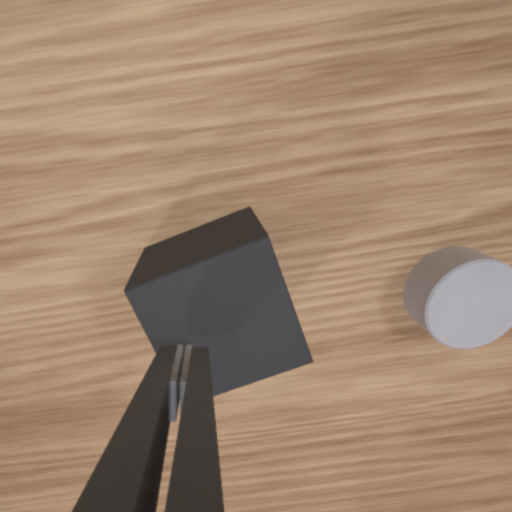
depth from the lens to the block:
13.9 cm
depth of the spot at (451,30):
16.0 cm
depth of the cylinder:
17.6 cm
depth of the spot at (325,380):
21.7 cm
